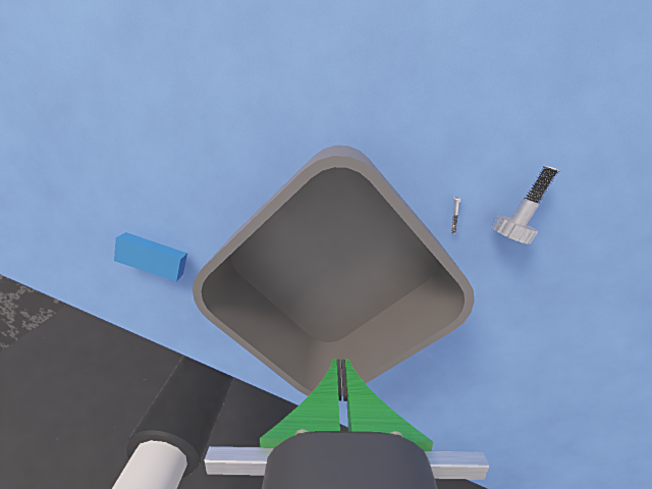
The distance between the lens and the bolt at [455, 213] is 234 mm.
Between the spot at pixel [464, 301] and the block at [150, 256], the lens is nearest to the spot at pixel [464, 301].
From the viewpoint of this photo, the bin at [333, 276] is 265 mm away.
